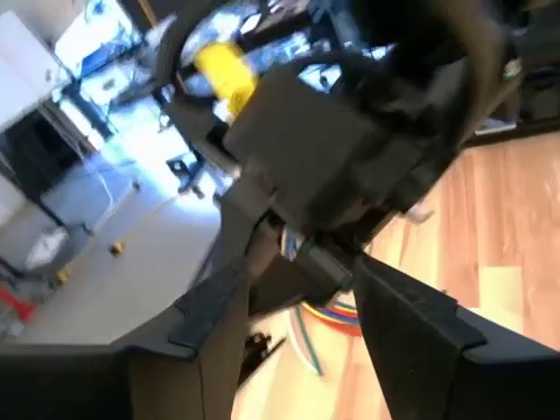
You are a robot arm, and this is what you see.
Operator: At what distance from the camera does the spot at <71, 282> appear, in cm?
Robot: 262.4 centimeters.
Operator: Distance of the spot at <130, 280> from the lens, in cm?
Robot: 229.9 centimeters.
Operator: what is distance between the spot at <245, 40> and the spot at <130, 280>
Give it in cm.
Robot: 155.5 centimeters.
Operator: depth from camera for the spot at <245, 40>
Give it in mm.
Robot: 1900 millimeters.
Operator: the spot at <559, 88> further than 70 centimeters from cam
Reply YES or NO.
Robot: NO.
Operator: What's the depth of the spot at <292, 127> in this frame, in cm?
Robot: 11.5 centimeters.
